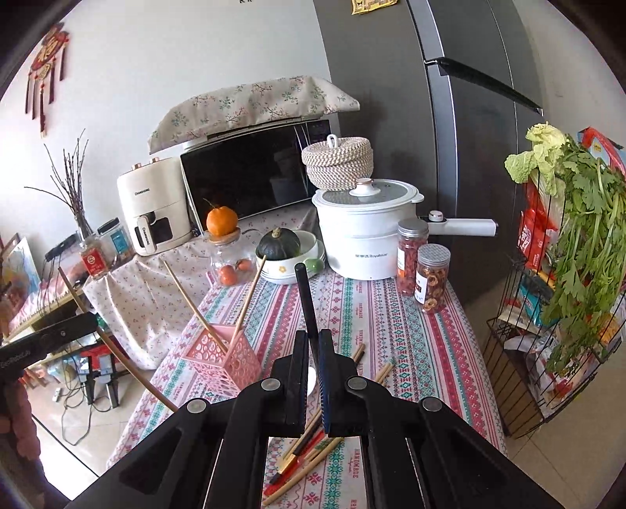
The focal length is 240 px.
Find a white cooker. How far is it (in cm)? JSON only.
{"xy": [359, 219], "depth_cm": 42.8}
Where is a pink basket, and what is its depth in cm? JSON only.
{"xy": [227, 373], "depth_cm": 28.1}
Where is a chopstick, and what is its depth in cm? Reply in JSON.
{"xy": [214, 334], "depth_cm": 33.9}
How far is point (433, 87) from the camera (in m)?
0.40
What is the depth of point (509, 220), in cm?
67.8
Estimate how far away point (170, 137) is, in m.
0.45
